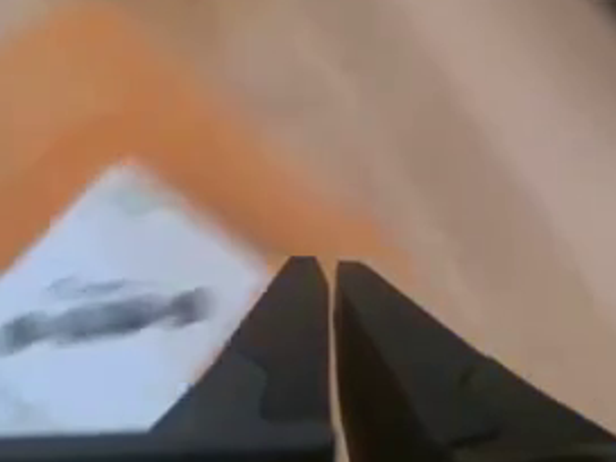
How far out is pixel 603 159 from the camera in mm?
356

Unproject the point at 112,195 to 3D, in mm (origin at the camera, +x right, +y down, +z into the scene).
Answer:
(-84, -15, 310)

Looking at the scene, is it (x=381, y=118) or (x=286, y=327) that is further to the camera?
(x=381, y=118)

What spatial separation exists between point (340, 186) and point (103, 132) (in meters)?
0.115

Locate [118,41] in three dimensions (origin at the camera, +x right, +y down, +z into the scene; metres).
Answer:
(-0.096, -0.096, 0.365)

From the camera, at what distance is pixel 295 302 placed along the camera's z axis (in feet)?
0.307

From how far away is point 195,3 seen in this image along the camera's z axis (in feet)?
1.240

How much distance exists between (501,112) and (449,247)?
3.11 inches

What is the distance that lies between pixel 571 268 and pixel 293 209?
125 millimetres

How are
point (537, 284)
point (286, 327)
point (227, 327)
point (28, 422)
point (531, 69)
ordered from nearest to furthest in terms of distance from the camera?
point (286, 327) < point (28, 422) < point (227, 327) < point (537, 284) < point (531, 69)

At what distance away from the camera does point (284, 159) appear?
0.344m

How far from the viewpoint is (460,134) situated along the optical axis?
0.357m

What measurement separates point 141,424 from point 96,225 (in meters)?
0.084

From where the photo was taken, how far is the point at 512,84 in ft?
1.214

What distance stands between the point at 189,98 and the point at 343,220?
0.097m

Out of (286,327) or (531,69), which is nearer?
(286,327)

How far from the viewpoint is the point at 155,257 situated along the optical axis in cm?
30.4

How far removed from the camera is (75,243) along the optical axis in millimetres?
298

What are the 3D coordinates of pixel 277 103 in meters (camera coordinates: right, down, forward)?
(-0.015, -0.063, 0.357)

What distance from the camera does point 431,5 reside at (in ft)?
1.270

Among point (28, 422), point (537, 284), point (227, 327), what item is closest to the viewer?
point (28, 422)

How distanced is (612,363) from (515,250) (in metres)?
0.060

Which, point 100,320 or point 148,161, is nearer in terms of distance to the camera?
point 100,320
